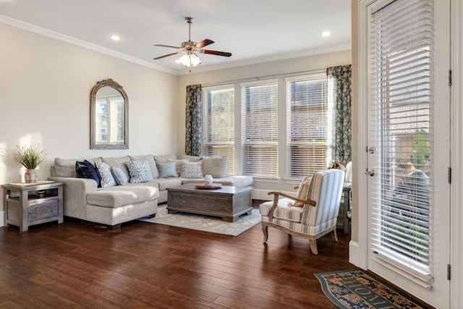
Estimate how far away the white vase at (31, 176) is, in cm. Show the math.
Opposite edges: (31, 169), (31, 182)
Actual span: about 20.5 cm
Span in the image = 182 - 169 = 13 px
Focal length: about 290 px
Distance from the camera = focal length * actual span / span in the image = 290 * 20.5 / 13 = 457.3 cm
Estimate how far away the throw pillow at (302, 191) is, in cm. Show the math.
Opposite edges: (309, 176), (298, 207)
Actual span: about 37.5 cm
Span in the image = sqrt((309 - 298)^2 + (207 - 176)^2) = 33 px
Distance from the camera = focal length * actual span / span in the image = 290 * 37.5 / 33 = 329.5 cm
